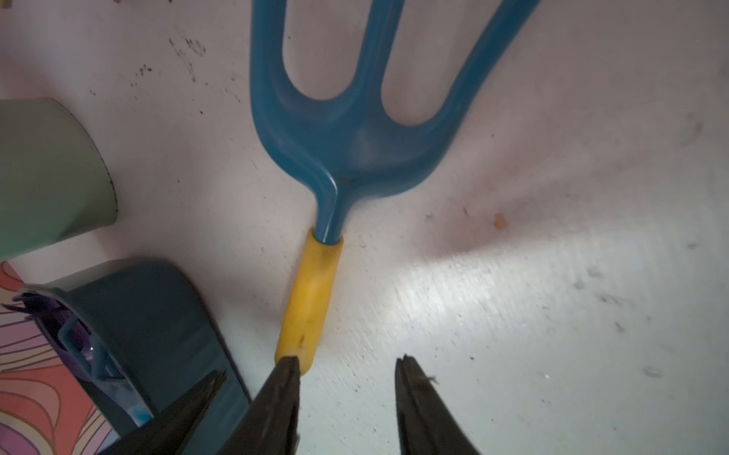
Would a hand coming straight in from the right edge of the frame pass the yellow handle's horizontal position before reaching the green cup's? Yes
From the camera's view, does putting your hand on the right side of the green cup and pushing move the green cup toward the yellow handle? No
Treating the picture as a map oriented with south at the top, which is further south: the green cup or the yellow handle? The green cup
